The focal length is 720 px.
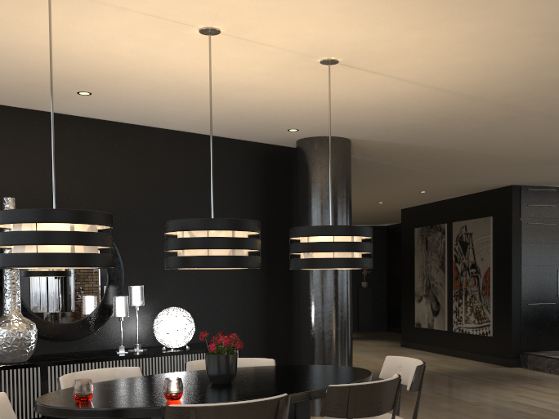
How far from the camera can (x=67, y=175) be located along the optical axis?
612cm

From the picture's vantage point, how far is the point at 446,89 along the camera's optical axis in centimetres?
543

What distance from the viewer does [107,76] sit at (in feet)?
16.7

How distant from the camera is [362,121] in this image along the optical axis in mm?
6476

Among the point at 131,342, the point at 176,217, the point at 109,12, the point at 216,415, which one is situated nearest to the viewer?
the point at 216,415

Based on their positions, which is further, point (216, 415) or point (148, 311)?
point (148, 311)

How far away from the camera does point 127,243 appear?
21.0 feet

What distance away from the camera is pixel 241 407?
124 inches

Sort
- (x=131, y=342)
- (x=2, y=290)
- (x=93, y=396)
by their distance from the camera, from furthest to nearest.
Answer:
(x=131, y=342) > (x=2, y=290) > (x=93, y=396)

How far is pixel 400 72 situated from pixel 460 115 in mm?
1473

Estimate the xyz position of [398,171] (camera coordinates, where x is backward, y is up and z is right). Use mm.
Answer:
(-9380, 485, 1530)

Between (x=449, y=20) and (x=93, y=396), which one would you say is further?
(x=449, y=20)

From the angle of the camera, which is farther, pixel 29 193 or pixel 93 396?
pixel 29 193

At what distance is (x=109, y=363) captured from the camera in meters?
5.54

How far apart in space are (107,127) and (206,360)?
303cm

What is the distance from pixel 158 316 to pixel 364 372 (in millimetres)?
2312

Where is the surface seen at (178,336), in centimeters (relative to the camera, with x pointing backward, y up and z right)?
(-599, -106, -85)

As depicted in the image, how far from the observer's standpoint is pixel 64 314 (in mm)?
5954

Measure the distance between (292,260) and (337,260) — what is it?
1.06 feet

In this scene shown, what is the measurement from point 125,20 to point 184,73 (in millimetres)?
1015

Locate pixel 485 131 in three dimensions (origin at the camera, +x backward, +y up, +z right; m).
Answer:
(-6.95, 0.73, 1.95)

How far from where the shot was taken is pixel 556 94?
18.3 feet

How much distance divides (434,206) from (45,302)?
861 cm
